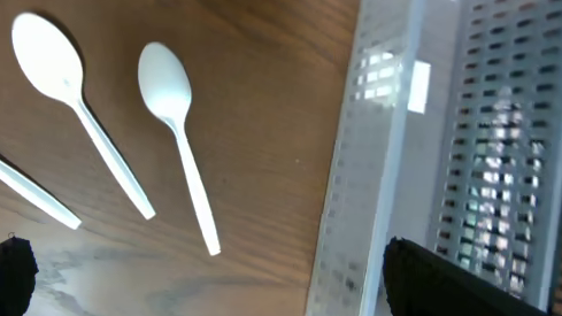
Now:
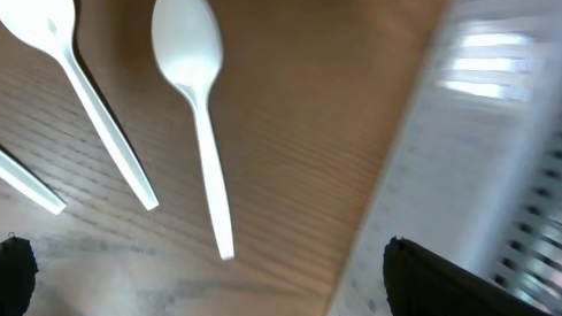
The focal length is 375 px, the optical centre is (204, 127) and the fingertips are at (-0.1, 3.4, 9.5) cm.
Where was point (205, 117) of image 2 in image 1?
[184, 141]
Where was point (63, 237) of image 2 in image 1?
[80, 249]
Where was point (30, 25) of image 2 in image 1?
[50, 83]
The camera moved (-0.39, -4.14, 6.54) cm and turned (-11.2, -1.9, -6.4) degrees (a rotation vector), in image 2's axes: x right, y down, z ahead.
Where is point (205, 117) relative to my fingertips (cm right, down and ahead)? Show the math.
In image 1: (184, 141)
Lens distortion: small
Corrected for the turn = (184, 141) rotated by (11.2, 1.9, 6.4) degrees = (199, 66)
Parallax in y = 66 − 117 = -51 px
Pixels from centre = 66 − 127 = -61 px
Depth = (focal length × move down − pixels from centre × move ahead) ÷ parallax = (375 × (-4.14) − (-61) × 6.54) ÷ (-51) = (-1552.5 − (-398.94)) ÷ (-51) = -1153.56 ÷ (-51) = 22.6 cm
Right of the camera = (x − centre x) × depth ÷ focal length = (205 − 204) × 22.6 ÷ 375 = 0.1 cm
Down from the camera = (y − centre y) × depth ÷ focal length = (117 − 127) × 22.6 ÷ 375 = -0.6 cm
Offset = (right, down, depth) − fingertips = (0.1, -0.6, 22.6) − (-0.1, 3.4, 9.5) = (0.2, -4.0, 13.1) cm
Is that point where the fingertips would close? no
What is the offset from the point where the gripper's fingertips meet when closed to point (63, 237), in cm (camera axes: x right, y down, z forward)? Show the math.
In image 1: (80, 249)
Lens distortion: small
Corrected for the turn = (80, 249) rotated by (11.2, 1.9, 6.4) degrees = (90, 158)
Parallax in y = 158 − 237 = -79 px
Pixels from centre = 158 − 127 = 31 px
Depth = (focal length × move down − pixels from centre × move ahead) ÷ parallax = (375 × (-4.14) − 31 × 6.54) ÷ (-79) = (-1552.5 − 202.74) ÷ (-79) = -1755.24 ÷ (-79) = 22.2 cm
Right of the camera = (x − centre x) × depth ÷ focal length = (63 − 204) × 22.2 ÷ 375 = -8.3 cm
Down from the camera = (y − centre y) × depth ÷ focal length = (237 − 127) × 22.2 ÷ 375 = 6.5 cm
Offset = (right, down, depth) − fingertips = (-8.3, 6.5, 22.2) − (-0.1, 3.4, 9.5) = (-8.2, 3.1, 12.7) cm
Is that point where the fingertips would close? no
